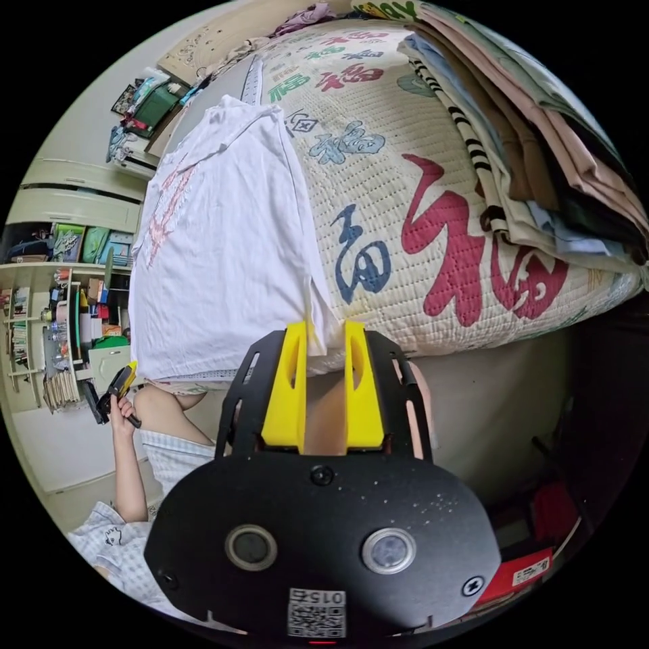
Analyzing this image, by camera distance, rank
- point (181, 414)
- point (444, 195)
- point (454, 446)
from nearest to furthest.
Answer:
point (444, 195) < point (181, 414) < point (454, 446)

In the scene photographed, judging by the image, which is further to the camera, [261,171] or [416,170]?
[261,171]

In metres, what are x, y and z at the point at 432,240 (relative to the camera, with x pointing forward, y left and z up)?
(0.161, -0.105, 0.091)

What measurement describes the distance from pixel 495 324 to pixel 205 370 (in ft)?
1.440

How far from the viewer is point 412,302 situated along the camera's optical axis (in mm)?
185

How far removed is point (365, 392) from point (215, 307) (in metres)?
0.263

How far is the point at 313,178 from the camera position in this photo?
207 millimetres

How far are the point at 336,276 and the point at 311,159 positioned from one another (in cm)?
18.6

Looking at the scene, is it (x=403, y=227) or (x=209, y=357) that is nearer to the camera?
(x=403, y=227)

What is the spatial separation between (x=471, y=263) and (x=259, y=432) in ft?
0.723

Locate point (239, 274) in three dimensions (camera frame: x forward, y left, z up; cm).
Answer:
(24.1, 12.1, 7.9)

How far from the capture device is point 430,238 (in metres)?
0.161

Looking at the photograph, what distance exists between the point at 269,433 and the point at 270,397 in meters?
0.016

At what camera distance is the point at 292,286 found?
22.3 cm

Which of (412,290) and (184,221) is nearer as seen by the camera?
(412,290)

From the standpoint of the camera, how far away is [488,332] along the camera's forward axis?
18.7 centimetres

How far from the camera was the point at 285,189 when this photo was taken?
21.2 centimetres

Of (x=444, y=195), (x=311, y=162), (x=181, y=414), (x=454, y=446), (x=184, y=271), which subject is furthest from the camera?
(x=454, y=446)

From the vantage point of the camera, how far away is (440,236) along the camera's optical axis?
15.7 centimetres

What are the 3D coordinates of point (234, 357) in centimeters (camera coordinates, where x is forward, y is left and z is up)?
(26.4, 13.8, -3.8)

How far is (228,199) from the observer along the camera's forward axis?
24.7 centimetres

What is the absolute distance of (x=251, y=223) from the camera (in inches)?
9.32

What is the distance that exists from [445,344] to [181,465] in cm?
69.8
